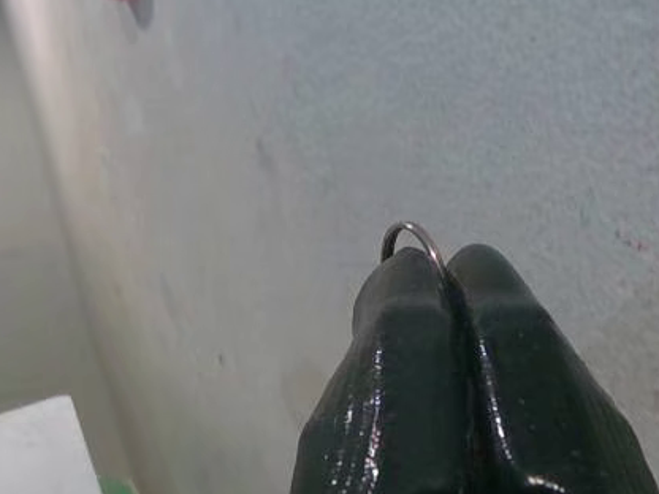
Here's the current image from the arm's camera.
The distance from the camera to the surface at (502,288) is 7.9 centimeters.
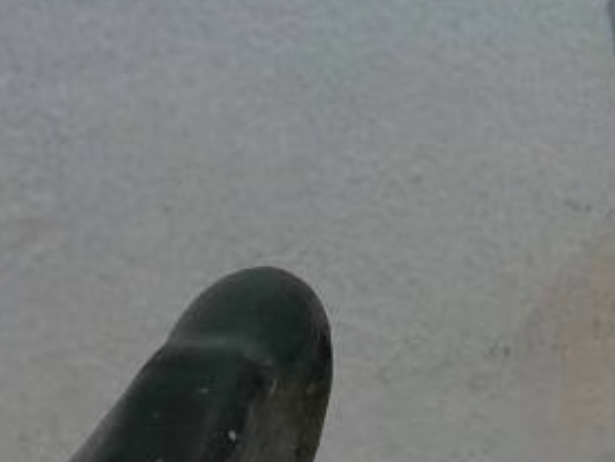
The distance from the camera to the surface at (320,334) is 9.8 centimeters.
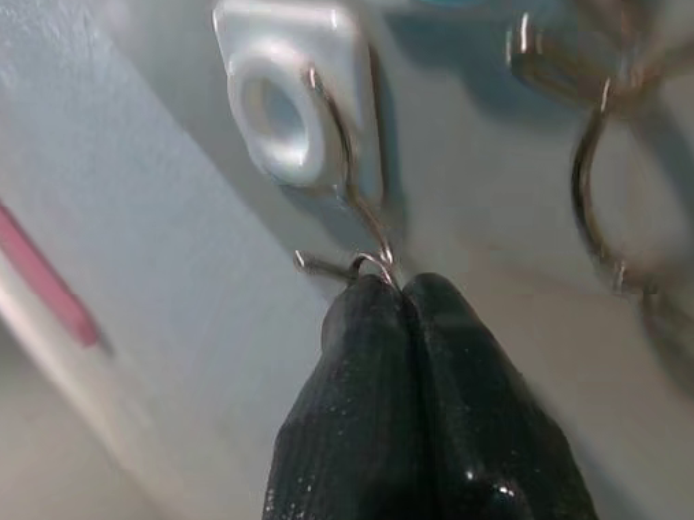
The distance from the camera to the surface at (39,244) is 49.5 centimeters.
